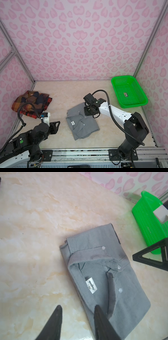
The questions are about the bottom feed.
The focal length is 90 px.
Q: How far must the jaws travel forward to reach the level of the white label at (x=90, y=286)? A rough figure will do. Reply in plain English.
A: Roughly 5 inches.
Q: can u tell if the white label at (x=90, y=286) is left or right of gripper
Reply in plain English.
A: Right, I think.
